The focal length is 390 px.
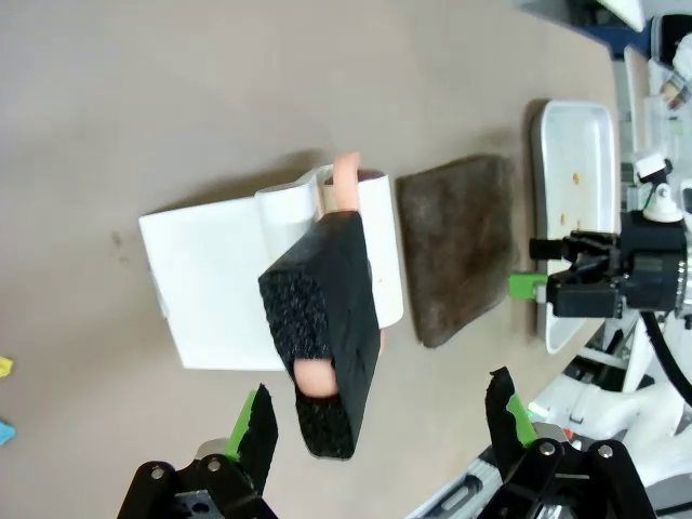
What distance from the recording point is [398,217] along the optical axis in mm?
336

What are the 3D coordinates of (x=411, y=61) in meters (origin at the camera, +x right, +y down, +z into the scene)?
(0.058, -0.182, 0.315)

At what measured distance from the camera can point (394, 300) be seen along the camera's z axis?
0.271 m

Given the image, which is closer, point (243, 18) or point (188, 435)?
point (243, 18)

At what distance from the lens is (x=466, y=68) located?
0.357 meters

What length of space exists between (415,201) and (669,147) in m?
2.428

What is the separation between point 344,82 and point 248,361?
214mm

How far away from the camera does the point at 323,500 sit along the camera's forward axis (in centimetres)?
34.3

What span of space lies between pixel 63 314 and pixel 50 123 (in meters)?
0.114

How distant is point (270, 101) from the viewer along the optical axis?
0.822 ft

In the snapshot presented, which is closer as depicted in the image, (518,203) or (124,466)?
(124,466)

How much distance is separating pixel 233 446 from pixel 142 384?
17.3 centimetres

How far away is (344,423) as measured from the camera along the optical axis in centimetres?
13.7

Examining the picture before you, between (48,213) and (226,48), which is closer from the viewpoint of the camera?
(48,213)

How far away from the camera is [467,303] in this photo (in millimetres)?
398

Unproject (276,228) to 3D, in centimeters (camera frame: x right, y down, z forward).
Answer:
(-3.2, -1.7, 18.0)

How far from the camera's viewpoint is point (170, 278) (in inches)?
8.74

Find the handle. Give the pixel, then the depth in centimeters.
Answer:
[316, 377], 13.2 centimeters
